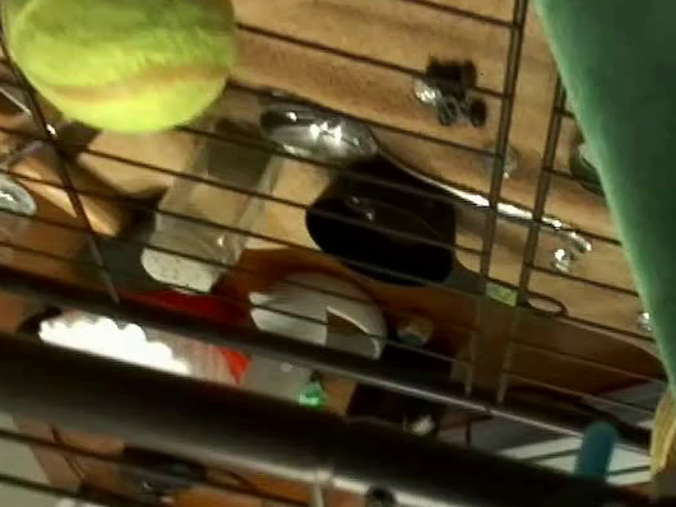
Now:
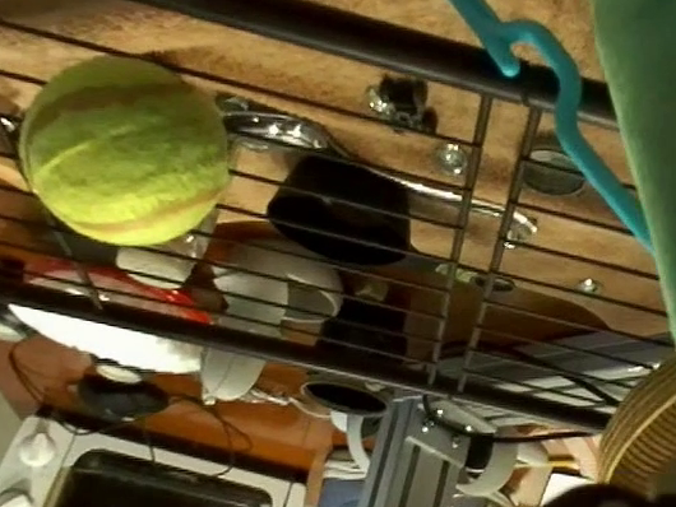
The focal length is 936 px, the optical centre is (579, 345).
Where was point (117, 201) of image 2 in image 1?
[99, 55]
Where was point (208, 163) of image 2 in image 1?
[208, 29]
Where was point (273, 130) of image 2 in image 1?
[314, 130]
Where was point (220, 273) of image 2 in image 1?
[256, 303]
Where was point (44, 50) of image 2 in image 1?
hidden
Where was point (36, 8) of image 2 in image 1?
out of view
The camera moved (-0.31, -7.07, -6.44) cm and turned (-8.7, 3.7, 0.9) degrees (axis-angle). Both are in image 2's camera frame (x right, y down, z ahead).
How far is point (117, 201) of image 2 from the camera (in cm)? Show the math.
Match in image 1: (99, 55)
Lens distortion: small
With the camera's turn undone = (99, 55) rotated by (8.7, -3.7, -0.9) degrees = (-20, -116)
Parallax in y = -116 − 201 = -317 px
Pixels from centre = -116 − 345 = -461 px
Depth = (focal length × move down − pixels from centre × move ahead) / parallax = (936 × (-7.07) − (-461) × (-6.44)) / (-317) = (-6617.52 − 2968.84) / (-317) = -9586.36 / (-317) = 30.2 cm
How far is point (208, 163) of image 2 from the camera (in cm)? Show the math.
Match in image 1: (208, 29)
Lens distortion: small
With the camera's turn undone = (208, 29) rotated by (8.7, -3.7, -0.9) degrees = (101, -145)
Parallax in y = -145 − 163 = -308 px
Pixels from centre = -145 − 345 = -490 px
Depth = (focal length × move down − pixels from centre × move ahead) / parallax = (936 × (-7.07) − (-490) × (-6.44)) / (-308) = (-6617.52 − 3155.6) / (-308) = -9773.12 / (-308) = 31.7 cm
